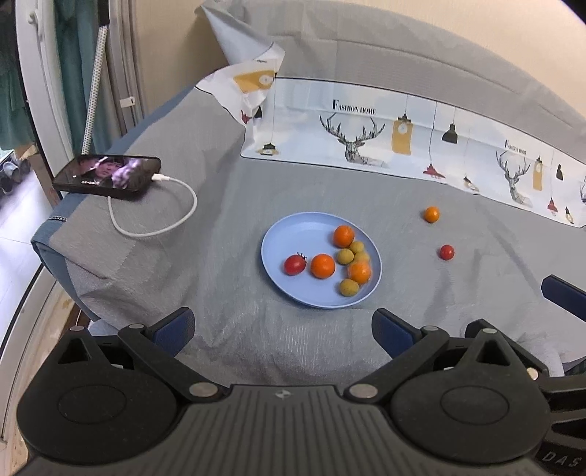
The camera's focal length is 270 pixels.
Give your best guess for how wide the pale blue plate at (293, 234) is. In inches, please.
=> 7.7
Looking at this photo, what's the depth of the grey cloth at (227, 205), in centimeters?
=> 51.4
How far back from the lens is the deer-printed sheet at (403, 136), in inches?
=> 27.7
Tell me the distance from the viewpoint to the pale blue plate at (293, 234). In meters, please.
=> 0.468
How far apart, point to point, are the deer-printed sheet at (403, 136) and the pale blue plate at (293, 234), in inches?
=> 19.9
